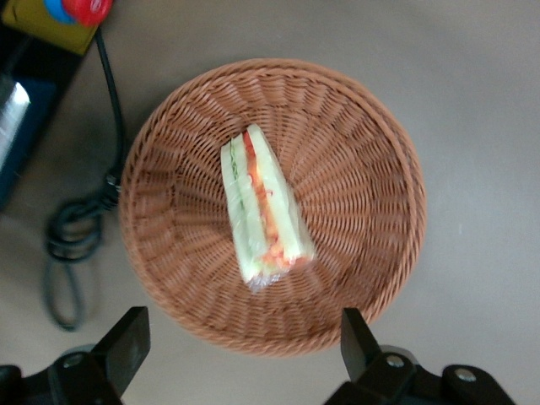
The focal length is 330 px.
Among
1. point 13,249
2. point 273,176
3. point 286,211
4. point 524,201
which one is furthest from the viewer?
point 13,249

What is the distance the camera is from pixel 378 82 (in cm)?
33.6

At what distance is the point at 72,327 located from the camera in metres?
0.404

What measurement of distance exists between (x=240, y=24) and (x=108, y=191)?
0.729 ft

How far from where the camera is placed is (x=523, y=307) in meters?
0.378

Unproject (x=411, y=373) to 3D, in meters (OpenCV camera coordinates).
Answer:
(0.042, 0.050, 0.098)

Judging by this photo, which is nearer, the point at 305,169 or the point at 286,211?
the point at 286,211

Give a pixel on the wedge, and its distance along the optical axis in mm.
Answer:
(263, 207), 264 mm

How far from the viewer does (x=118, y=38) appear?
1.104ft

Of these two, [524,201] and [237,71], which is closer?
[237,71]

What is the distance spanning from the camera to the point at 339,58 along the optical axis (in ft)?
1.092

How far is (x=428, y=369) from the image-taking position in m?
0.399

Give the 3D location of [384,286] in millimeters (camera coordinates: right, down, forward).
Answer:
(111, 79, 322)

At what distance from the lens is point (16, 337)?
16.21 inches

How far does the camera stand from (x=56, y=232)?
36.7 cm

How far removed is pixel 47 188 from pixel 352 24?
1.234ft

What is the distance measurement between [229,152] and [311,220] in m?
0.113

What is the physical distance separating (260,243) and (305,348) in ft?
0.505
